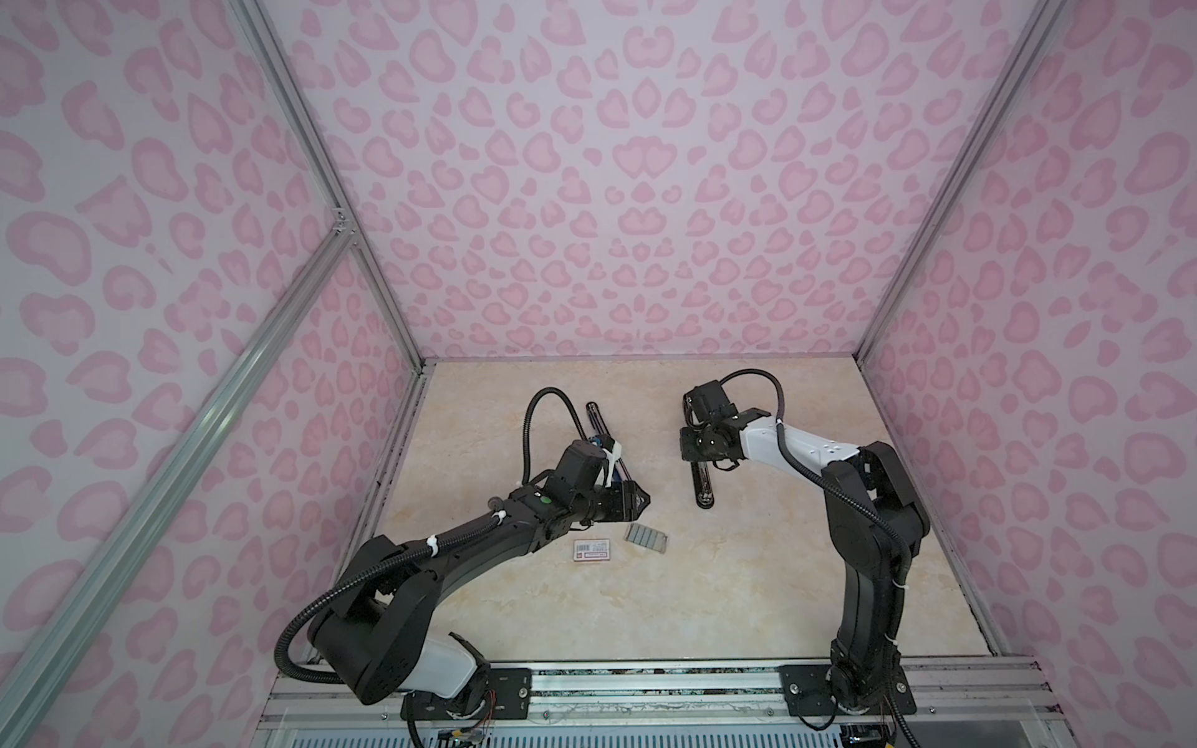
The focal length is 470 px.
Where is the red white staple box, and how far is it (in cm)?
(584, 550), 88.8 cm
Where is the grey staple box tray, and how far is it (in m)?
(646, 537), 0.918 m
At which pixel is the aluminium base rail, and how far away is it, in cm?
(546, 704), 74.4 cm
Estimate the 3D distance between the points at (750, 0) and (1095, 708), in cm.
118.0
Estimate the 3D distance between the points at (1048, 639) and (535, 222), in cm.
118.1
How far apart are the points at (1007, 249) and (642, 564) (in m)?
0.864
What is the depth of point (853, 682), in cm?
65.4
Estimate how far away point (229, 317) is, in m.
0.683
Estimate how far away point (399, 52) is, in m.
0.752
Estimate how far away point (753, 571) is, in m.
0.879
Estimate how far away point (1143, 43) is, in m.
0.608
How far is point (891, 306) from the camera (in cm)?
111.8
